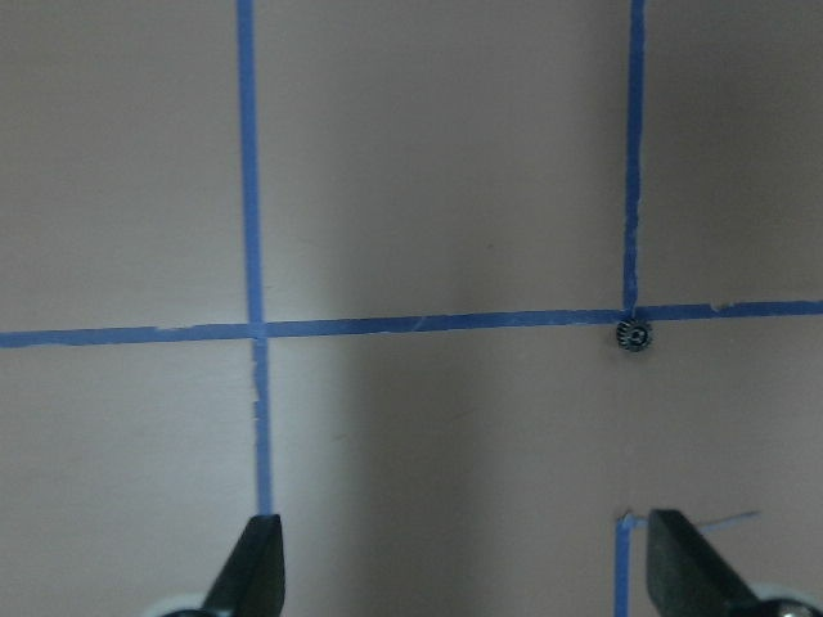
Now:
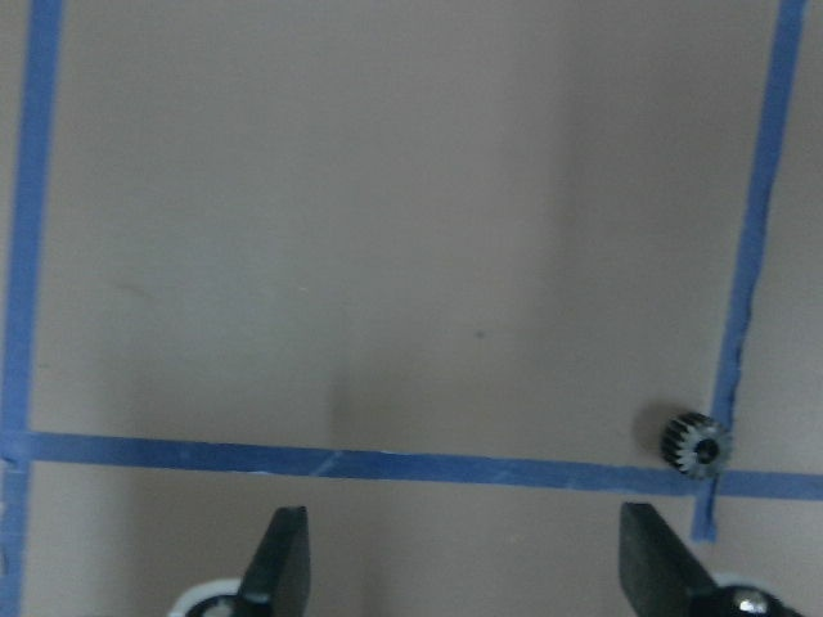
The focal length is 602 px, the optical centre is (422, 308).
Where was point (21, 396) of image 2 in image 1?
[259, 304]
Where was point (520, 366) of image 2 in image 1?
[514, 260]
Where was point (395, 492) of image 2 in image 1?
[456, 336]
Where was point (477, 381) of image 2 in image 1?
[492, 270]
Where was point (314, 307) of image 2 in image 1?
[402, 241]
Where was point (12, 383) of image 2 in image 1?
[254, 298]
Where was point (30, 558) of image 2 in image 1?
[270, 390]
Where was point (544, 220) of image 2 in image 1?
[517, 180]
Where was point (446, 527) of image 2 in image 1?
[486, 353]
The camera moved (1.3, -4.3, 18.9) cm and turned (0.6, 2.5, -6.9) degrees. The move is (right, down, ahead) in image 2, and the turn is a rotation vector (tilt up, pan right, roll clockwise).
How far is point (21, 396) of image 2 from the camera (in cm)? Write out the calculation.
In image 1: (259, 304)
Lens distortion: small
Without the rotation = (259, 304) rotated by (-0.6, -2.5, 6.9) degrees = (232, 289)
Parallax in x = 232 - 21 = 211 px
Pixels from centre = 232 - 422 = -190 px
Depth = (focal length * move right - pixels from centre * move ahead) / parallax = (602 * 1.3 - (-190) * 18.9) / 211 = (782.6 - (-3591)) / 211 = 4373.6 / 211 = 20.7 cm
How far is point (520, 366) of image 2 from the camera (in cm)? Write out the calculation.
In image 1: (514, 260)
Lens distortion: small
Without the rotation = (514, 260) rotated by (-0.6, -2.5, 6.9) degrees = (492, 276)
Parallax in y = 276 - 366 = -90 px
Pixels from centre = 276 - 308 = -32 px
Depth = (focal length * move down - pixels from centre * move ahead) / parallax = (602 * (-4.3) - (-32) * 18.9) / (-90) = (-2588.6 - (-604.8)) / (-90) = -1983.8 / (-90) = 22.0 cm
